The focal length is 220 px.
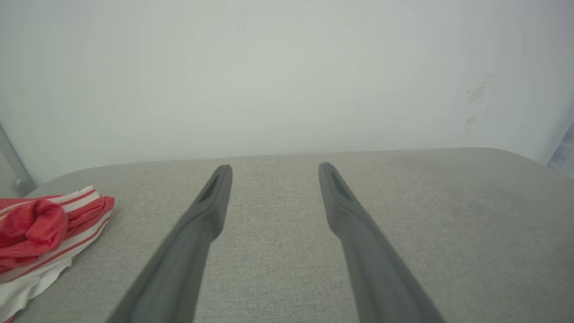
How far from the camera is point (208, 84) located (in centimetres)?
55.8

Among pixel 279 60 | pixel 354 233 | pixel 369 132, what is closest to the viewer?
pixel 354 233

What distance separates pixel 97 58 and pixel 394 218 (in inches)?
27.69

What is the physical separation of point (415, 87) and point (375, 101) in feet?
0.420

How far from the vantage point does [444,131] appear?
0.717 metres

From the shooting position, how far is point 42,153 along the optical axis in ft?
1.909

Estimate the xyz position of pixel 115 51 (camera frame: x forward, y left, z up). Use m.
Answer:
(0.497, 0.401, 0.244)

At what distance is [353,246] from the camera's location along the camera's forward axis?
68mm

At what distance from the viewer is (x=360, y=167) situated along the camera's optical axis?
42.6 cm

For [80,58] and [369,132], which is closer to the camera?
[80,58]

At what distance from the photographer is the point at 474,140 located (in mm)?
749

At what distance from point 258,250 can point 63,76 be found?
64.4cm

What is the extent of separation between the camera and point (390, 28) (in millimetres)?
556

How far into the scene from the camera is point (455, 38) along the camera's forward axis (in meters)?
0.585

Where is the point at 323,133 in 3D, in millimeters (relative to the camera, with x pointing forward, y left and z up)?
(661, -116, 66)

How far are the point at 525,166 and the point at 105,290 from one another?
770 millimetres

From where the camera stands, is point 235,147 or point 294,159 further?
point 235,147

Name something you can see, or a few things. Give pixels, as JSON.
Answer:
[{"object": "garment", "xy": [41, 233]}]
